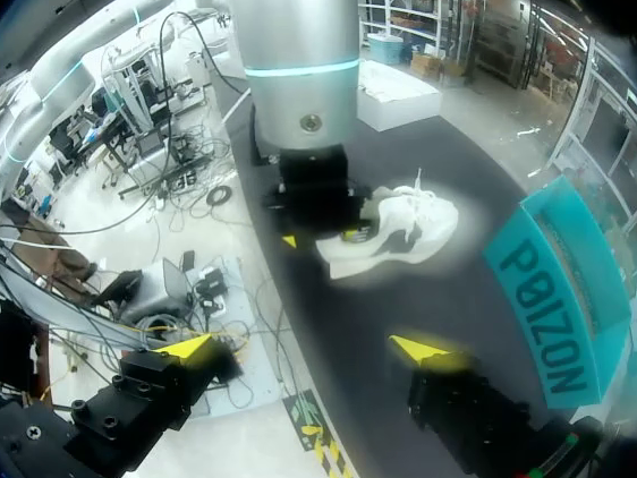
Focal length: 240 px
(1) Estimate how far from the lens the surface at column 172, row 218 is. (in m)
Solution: I'd estimate 1.560 m.
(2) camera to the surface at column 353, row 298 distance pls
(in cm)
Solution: The depth is 39.3 cm.
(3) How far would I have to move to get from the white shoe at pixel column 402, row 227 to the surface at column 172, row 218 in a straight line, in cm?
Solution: Somewhere around 172.5 cm.
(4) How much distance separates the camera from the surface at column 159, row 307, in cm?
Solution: Approximately 91.2 cm.
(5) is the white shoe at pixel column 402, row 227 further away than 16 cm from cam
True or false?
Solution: True
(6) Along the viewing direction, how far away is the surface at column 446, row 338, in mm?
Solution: I'd say 338 mm.
